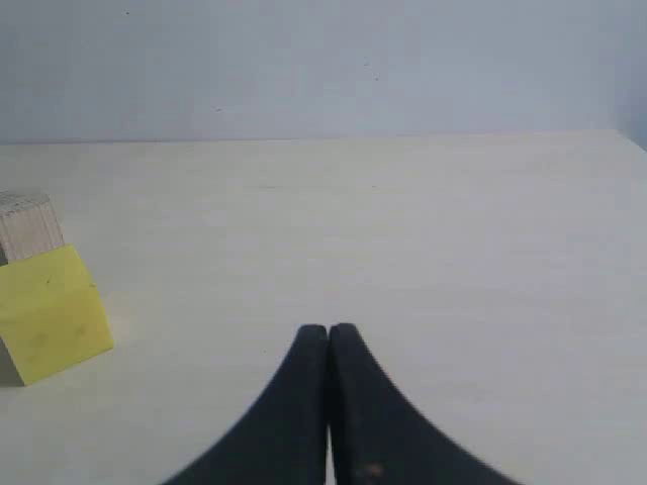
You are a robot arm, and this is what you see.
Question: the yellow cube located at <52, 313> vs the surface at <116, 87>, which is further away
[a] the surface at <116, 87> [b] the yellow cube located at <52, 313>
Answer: a

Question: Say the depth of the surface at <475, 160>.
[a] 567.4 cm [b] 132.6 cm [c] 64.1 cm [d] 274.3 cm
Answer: c

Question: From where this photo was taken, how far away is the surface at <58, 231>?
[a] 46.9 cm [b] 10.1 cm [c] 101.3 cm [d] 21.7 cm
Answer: a

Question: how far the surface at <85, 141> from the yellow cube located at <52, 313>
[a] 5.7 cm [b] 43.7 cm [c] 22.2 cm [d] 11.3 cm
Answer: b

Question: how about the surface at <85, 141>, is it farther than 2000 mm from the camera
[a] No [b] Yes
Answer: a

